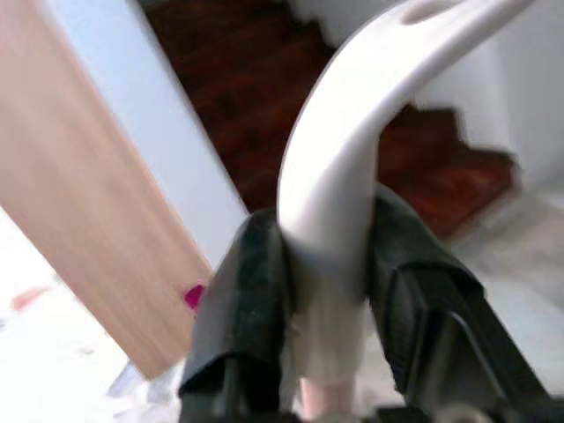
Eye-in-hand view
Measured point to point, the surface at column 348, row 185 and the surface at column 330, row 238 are 12 millimeters apart.
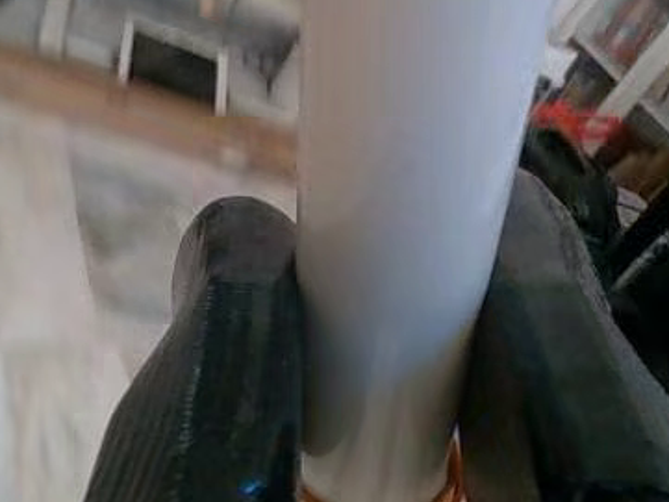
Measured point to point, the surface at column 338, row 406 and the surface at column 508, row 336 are 27 millimeters apart.
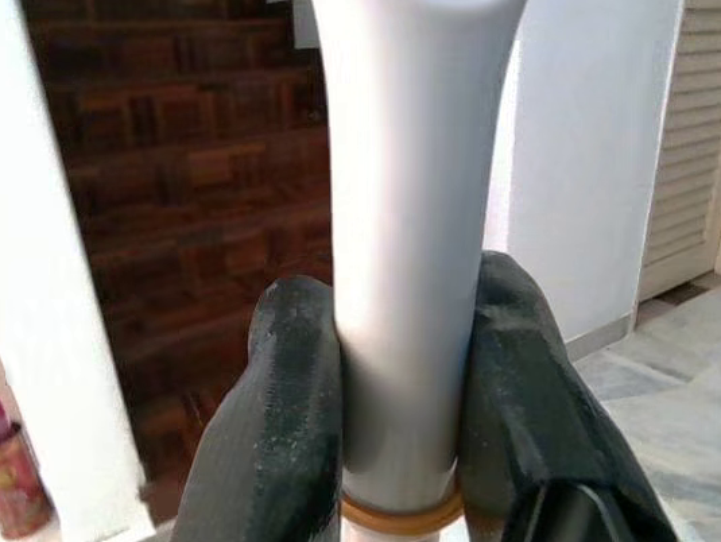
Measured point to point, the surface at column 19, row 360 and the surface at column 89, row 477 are 238 millimeters apart.
